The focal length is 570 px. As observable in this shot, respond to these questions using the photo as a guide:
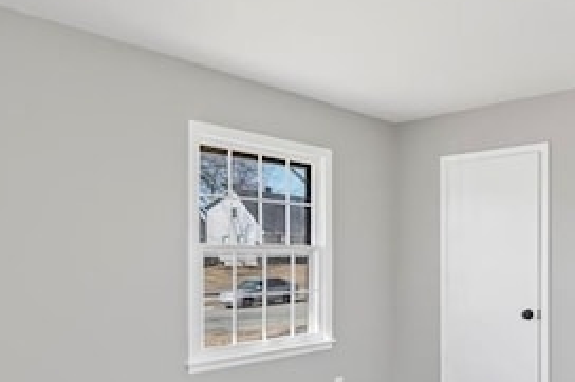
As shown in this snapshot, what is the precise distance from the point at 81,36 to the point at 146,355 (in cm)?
174

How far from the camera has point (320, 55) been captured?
11.3 ft

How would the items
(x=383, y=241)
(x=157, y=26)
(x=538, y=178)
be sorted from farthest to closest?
(x=383, y=241) → (x=538, y=178) → (x=157, y=26)

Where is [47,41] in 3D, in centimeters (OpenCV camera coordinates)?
(-114, -72, 321)

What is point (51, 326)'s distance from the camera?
3.06 m

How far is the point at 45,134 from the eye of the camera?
3.15m

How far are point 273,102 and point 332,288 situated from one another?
4.69 feet

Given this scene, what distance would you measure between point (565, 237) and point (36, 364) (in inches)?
127

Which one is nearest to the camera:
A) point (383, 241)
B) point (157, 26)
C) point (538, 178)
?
point (157, 26)

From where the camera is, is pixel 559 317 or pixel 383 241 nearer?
pixel 559 317

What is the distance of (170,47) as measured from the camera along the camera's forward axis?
3.48 metres

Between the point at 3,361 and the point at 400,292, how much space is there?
2934 mm

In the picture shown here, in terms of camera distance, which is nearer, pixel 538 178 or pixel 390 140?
pixel 538 178

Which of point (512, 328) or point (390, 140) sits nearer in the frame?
point (512, 328)

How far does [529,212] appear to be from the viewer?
388cm

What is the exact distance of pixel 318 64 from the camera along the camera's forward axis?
11.7 feet

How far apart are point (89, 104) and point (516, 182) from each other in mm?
2796

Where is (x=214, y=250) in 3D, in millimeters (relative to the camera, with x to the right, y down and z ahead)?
(-425, 391, 3741)

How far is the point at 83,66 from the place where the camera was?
331cm

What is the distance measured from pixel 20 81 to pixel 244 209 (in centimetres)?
145

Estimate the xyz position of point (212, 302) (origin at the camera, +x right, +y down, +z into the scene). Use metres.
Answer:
(-0.45, 0.73, 3.75)

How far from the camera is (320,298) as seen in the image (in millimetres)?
4296

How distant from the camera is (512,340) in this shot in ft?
12.8
